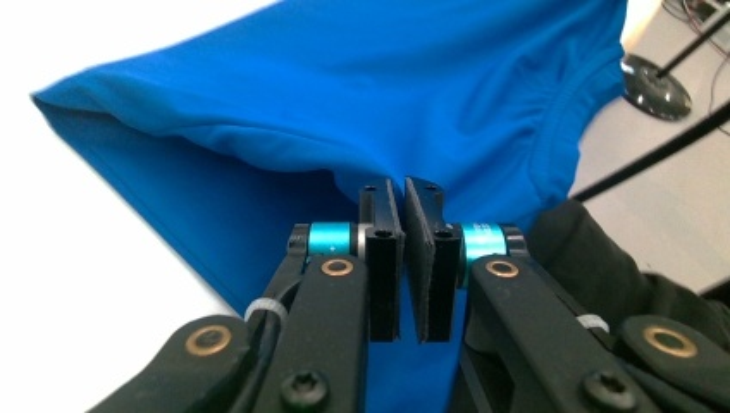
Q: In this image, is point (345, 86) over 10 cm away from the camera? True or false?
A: true
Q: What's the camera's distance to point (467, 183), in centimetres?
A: 18.8 cm
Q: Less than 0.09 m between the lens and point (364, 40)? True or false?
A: false
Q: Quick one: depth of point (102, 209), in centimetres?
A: 15.2 cm
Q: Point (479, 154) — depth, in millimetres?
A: 193 mm
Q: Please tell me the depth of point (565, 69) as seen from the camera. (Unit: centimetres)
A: 23.6 cm
